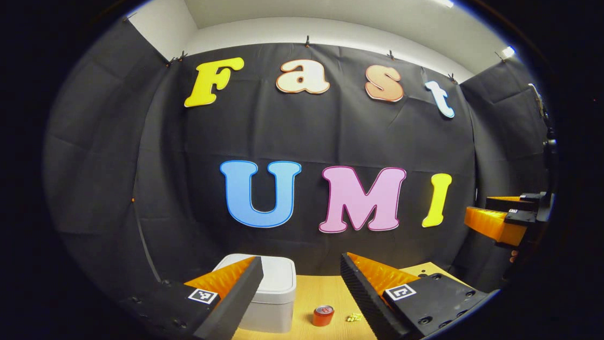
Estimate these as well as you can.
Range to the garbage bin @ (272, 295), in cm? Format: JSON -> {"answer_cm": 27}
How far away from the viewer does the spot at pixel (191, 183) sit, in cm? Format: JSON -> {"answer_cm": 67}
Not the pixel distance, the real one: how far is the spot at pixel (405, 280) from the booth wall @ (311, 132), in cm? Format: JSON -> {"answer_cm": 64}
